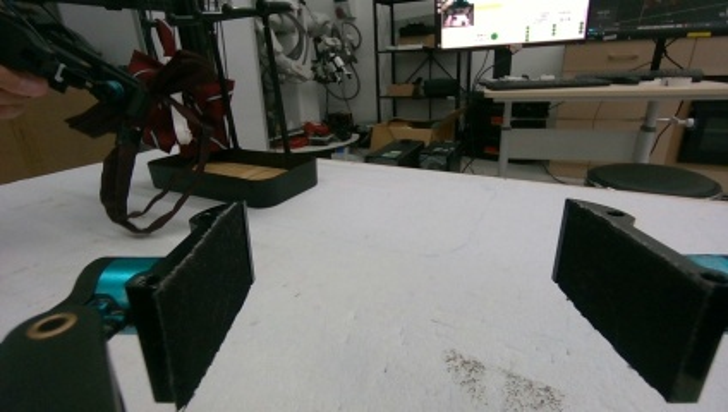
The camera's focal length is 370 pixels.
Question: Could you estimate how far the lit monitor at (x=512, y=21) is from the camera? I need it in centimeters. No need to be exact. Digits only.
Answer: 152

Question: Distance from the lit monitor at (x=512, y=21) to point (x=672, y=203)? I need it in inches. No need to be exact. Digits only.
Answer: 57

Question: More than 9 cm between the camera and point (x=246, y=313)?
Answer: yes

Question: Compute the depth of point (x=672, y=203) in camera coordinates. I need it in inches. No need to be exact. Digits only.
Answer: 13

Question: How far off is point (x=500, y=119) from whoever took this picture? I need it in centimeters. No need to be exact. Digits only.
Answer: 268

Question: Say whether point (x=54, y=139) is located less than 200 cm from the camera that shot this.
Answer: yes

